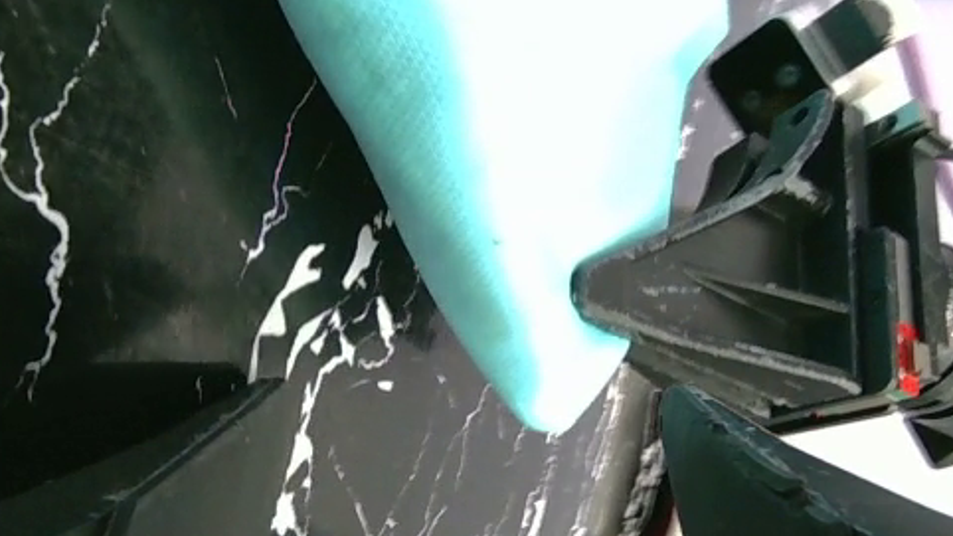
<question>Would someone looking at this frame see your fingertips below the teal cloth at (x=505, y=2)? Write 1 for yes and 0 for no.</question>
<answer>1</answer>
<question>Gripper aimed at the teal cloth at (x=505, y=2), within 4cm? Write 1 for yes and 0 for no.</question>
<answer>0</answer>
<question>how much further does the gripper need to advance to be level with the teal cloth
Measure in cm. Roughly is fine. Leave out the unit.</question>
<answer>5</answer>
